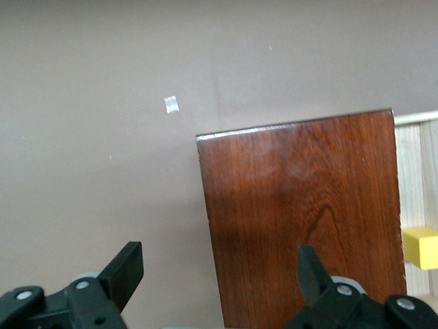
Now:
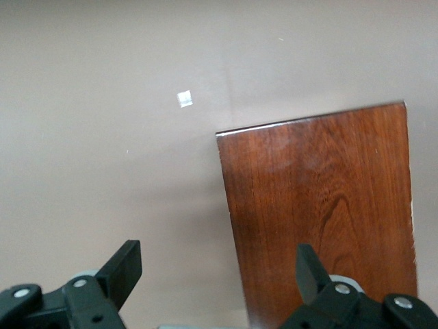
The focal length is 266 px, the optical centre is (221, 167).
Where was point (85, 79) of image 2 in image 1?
[70, 81]
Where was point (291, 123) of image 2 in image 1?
[275, 127]
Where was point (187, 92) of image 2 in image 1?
[174, 97]
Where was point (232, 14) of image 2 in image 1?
[222, 22]
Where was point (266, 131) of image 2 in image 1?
[248, 135]
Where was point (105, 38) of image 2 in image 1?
[92, 41]
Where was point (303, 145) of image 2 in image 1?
[287, 151]
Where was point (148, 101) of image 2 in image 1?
[134, 106]
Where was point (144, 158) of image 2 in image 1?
[127, 164]
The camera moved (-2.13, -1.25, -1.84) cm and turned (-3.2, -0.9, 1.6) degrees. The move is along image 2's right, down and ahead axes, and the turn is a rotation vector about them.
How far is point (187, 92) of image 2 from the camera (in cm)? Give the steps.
Match in image 1: (174, 97)
Lens distortion: small
Corrected for the turn = (174, 97) rotated by (3.2, 0.9, -1.6) degrees = (175, 82)
Disparity in x = 175 - 187 = -12 px
Pixels from centre = 175 - 221 = -46 px
Depth = (focal length * move right - pixels from centre * move ahead) / disparity = (266 * (-2.13) - (-46) * (-1.84)) / (-12) = (-566.58 - 84.64) / (-12) = -651.22 / (-12) = 54.3 cm
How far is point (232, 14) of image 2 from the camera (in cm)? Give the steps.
Match in image 1: (222, 22)
Lens distortion: small
Corrected for the turn = (222, 22) rotated by (3.2, 0.9, -1.6) degrees = (222, 2)
Disparity in y = 2 - 14 = -12 px
Pixels from centre = 2 - 167 = -165 px
Depth = (focal length * move down - pixels from centre * move ahead) / disparity = (266 * (-1.25) - (-165) * (-1.84)) / (-12) = (-332.5 - 303.6) / (-12) = -636.1 / (-12) = 53.0 cm
